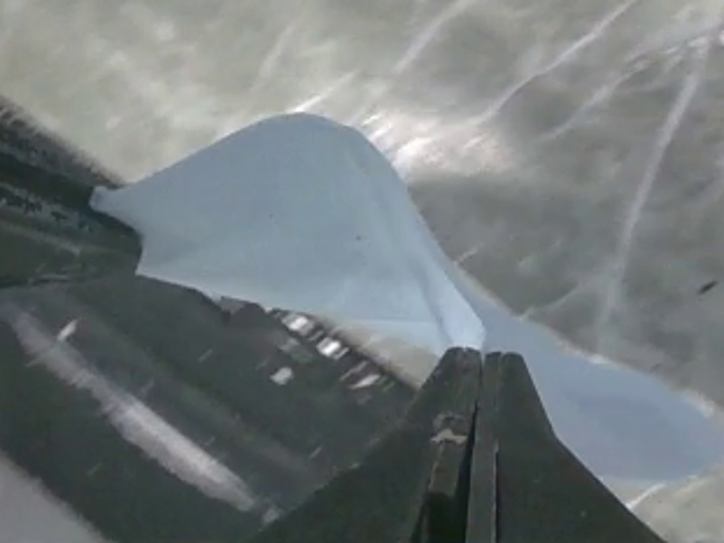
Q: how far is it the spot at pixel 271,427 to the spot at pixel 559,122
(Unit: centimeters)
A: 14.0
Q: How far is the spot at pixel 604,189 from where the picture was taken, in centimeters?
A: 26.7
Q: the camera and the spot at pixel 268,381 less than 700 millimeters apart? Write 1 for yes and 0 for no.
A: 1
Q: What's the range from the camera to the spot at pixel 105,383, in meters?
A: 0.369
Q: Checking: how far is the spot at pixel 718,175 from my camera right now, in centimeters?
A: 25.1
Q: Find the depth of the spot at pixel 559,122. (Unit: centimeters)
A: 27.0
